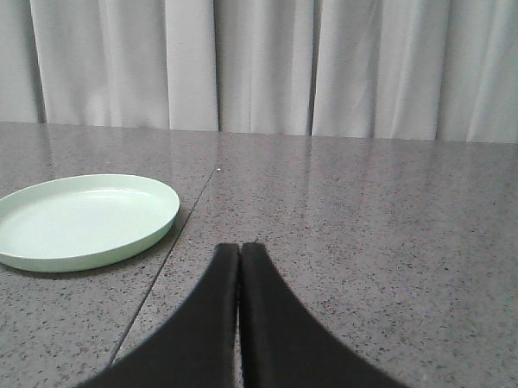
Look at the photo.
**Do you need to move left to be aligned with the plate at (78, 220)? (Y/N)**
Y

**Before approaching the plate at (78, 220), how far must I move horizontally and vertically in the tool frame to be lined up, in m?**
0.158 m left, 0.132 m down

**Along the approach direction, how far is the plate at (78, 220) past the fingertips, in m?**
0.276 m

